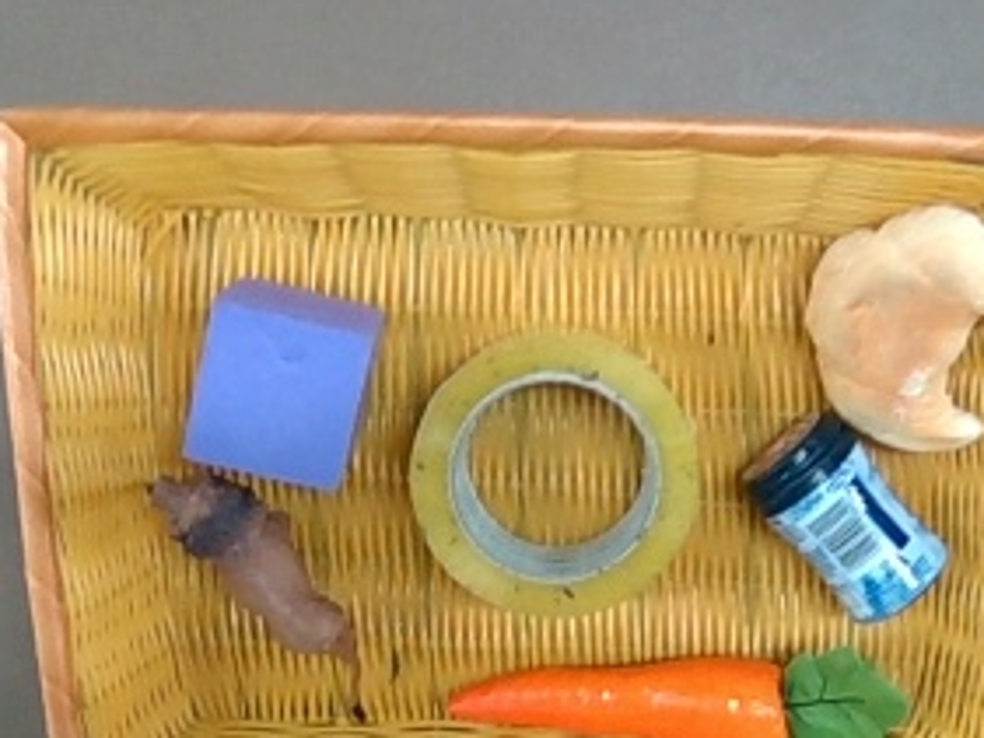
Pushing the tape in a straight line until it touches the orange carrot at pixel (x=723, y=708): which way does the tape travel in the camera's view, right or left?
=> right
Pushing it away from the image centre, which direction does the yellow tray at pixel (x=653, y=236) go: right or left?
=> right
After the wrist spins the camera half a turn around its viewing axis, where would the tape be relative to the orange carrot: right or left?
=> right
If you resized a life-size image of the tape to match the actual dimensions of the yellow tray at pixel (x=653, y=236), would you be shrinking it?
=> no
